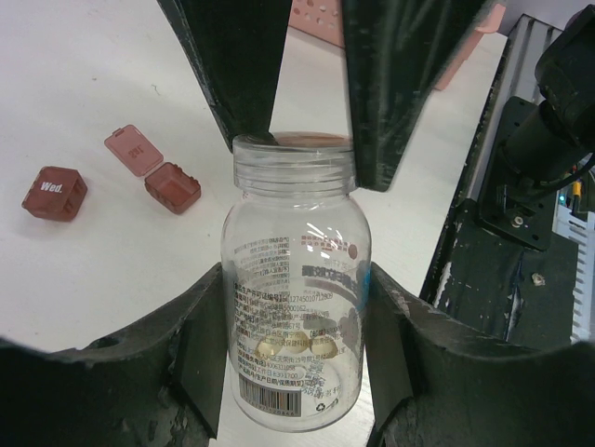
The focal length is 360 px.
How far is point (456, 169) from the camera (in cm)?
36.7
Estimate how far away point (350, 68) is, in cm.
7.6
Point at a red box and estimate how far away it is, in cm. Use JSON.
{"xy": [54, 197], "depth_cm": 26.1}
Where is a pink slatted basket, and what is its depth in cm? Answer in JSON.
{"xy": [317, 18], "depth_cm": 41.2}
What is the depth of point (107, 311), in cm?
25.0
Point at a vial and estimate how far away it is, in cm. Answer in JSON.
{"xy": [296, 237], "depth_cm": 10.2}
